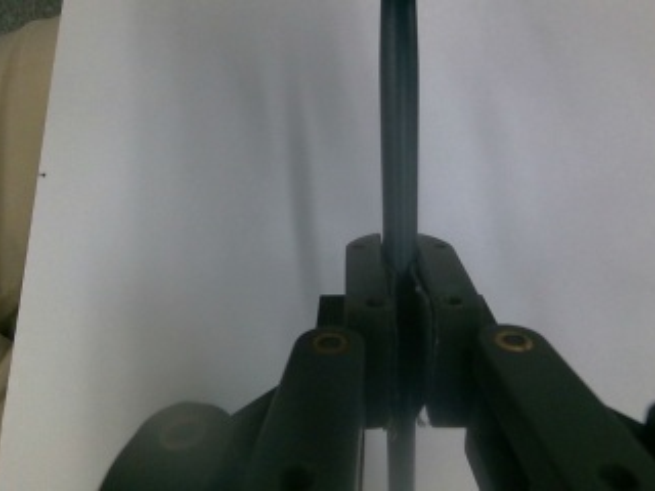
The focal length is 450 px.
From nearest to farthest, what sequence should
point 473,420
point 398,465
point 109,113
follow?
point 473,420 < point 398,465 < point 109,113

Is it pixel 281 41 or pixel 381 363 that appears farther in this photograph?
pixel 281 41

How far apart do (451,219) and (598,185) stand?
0.07 m

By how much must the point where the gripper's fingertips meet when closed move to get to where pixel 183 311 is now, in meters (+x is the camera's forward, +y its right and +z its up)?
(0.058, -0.070, -0.018)

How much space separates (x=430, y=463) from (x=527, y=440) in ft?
0.35

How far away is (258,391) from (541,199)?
13.6 cm

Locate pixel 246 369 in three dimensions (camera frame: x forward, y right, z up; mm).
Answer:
(162, -29, -44)

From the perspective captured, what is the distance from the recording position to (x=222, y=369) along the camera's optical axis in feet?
0.53

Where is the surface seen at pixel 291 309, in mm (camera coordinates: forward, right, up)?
(169, -13, -24)

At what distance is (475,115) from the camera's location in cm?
19.6

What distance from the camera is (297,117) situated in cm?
19.7

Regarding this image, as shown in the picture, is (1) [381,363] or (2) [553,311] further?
(2) [553,311]

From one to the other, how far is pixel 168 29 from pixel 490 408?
22.0 centimetres

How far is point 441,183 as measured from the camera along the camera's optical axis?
185 millimetres

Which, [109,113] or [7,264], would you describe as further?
[7,264]

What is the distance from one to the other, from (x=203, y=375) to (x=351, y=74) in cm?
14.3

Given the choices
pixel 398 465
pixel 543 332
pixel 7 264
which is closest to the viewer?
pixel 398 465

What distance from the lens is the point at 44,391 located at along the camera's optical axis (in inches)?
6.36

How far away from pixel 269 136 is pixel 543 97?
0.13 metres

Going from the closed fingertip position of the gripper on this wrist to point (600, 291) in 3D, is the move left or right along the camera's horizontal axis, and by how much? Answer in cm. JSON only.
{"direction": "right", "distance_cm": 9.1}

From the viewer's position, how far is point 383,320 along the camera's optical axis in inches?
2.94

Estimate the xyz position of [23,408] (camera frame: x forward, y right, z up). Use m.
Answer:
(0.160, -0.105, -0.056)

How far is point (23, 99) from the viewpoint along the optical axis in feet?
0.98

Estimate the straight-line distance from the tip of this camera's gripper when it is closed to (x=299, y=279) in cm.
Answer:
6.7

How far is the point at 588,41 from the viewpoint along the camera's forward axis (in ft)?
0.69

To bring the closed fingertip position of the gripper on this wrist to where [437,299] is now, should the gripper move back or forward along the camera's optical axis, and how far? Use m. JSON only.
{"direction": "back", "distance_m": 0.037}

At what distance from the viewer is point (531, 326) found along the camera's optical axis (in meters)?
0.16
